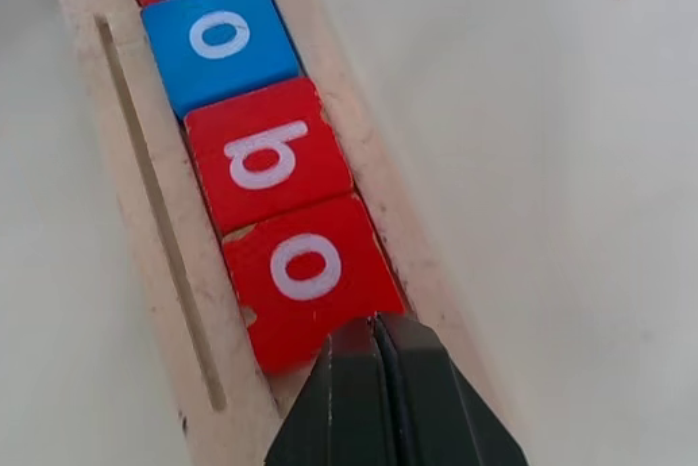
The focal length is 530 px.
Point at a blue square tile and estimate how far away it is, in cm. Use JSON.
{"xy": [220, 42], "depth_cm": 11.9}
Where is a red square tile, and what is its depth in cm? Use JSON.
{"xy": [265, 147], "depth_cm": 11.0}
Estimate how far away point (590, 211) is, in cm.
12.7
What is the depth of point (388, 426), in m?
0.064
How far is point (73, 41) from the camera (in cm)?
13.0
